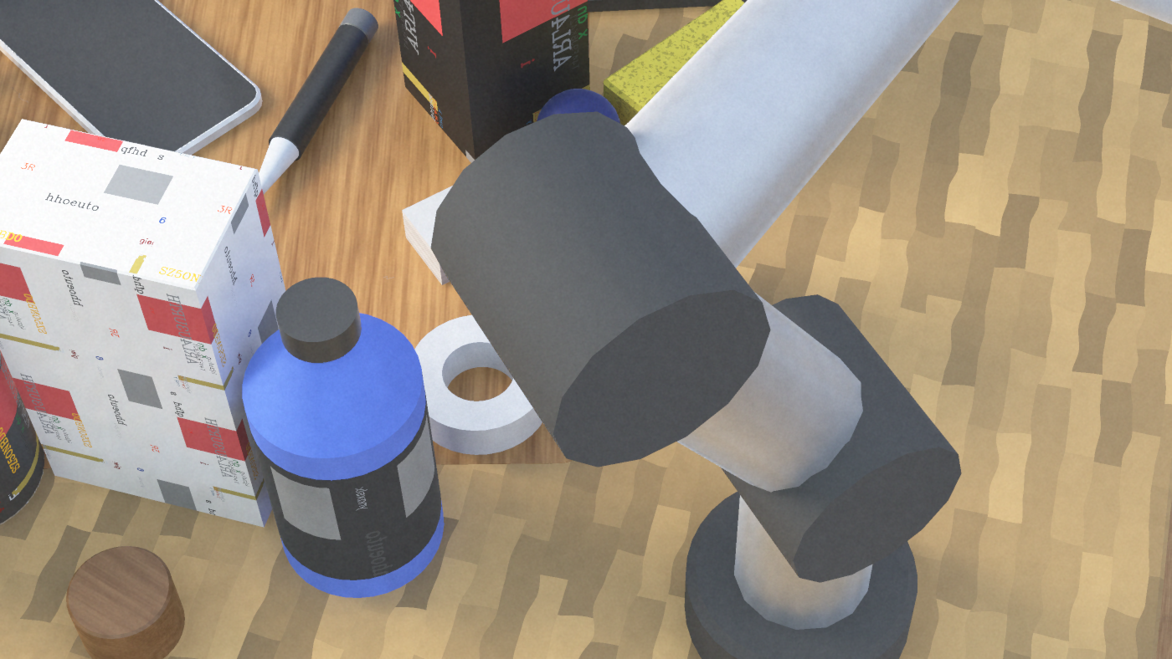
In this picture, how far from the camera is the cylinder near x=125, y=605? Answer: ~80.8 centimetres.
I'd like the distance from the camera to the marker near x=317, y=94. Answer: ~99.2 centimetres.
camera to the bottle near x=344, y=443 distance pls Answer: ~75.5 centimetres.
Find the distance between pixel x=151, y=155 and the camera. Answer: ~76.8 centimetres.
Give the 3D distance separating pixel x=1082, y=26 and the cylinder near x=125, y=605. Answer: ~55.9 centimetres.
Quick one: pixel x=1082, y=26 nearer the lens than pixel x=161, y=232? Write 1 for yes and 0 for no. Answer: 0
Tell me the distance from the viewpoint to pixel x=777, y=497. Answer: ~69.8 centimetres.
